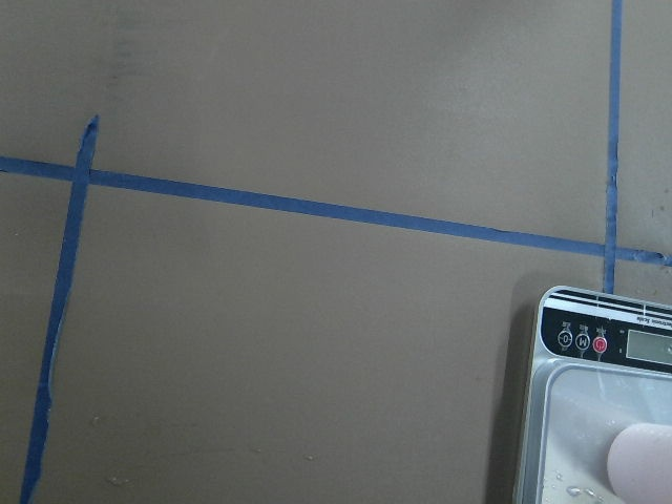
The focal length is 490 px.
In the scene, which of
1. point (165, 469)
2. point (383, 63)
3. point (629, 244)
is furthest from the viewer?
point (629, 244)

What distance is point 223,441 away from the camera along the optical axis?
0.325 metres

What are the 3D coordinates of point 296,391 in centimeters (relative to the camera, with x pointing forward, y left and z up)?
(33.7, 2.8, -9.4)

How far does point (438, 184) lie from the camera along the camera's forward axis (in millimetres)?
372

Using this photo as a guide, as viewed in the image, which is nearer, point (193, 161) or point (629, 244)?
point (193, 161)

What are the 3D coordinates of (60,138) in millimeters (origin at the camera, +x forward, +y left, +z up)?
(322, 183, 77)

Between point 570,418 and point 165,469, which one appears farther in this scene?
point 570,418

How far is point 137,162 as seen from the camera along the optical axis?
33.0 centimetres

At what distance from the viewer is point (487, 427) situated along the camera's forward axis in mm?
362

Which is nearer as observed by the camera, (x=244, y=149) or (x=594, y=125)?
(x=244, y=149)

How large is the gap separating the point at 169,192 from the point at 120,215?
0.035 meters

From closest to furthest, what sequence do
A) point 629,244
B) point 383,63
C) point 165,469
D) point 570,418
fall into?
point 165,469 < point 570,418 < point 383,63 < point 629,244

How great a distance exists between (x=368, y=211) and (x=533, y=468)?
8.38 inches

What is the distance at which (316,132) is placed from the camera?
357mm

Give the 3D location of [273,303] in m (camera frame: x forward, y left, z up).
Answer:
(0.340, 0.044, -0.034)

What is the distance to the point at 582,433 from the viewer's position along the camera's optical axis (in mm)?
341

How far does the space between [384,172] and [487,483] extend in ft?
0.791

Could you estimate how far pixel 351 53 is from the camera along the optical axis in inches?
14.46

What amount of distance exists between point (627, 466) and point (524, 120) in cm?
26.1

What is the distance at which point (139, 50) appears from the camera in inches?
13.27

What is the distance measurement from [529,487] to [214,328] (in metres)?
0.243

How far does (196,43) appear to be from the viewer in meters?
0.346

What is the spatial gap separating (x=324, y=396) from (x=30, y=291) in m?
0.204
